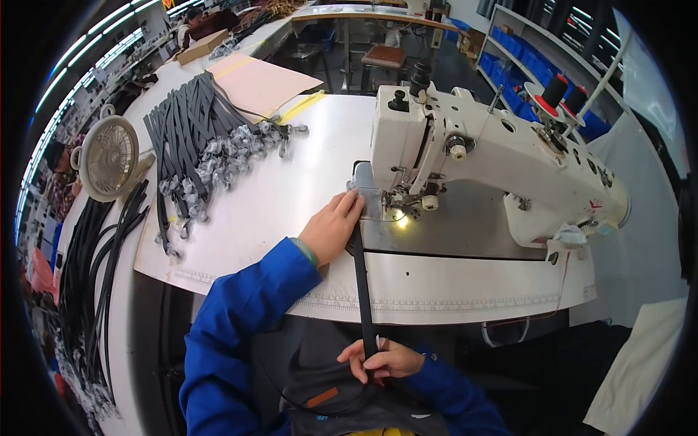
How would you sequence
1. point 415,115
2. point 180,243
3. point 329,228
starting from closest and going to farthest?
point 415,115 → point 329,228 → point 180,243

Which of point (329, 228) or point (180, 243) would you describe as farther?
point (180, 243)

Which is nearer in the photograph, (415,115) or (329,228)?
(415,115)

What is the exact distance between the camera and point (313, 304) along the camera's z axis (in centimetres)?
32.5

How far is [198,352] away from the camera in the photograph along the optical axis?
0.190 m

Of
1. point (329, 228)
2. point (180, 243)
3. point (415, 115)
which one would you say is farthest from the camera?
point (180, 243)

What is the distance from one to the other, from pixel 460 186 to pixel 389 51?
1310 millimetres

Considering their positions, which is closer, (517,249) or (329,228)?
(329,228)

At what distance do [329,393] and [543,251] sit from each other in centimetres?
54.1

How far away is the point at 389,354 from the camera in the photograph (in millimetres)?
269

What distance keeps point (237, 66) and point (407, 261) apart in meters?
0.960

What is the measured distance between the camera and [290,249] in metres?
0.299

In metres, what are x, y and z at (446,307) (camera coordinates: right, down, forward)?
(0.144, 0.130, 0.325)

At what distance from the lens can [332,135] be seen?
45.7 centimetres

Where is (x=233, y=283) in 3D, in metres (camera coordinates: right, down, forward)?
(-0.163, 0.073, 0.256)

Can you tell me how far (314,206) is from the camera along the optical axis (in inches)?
15.59

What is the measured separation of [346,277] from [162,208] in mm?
441

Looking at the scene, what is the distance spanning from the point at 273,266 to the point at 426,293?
235 millimetres

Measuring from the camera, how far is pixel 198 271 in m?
0.327

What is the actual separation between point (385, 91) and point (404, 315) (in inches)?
12.02

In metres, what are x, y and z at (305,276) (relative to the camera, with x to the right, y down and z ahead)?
(-0.072, 0.069, 0.303)

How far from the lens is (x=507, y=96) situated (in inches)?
58.16

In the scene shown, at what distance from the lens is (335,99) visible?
0.498 m
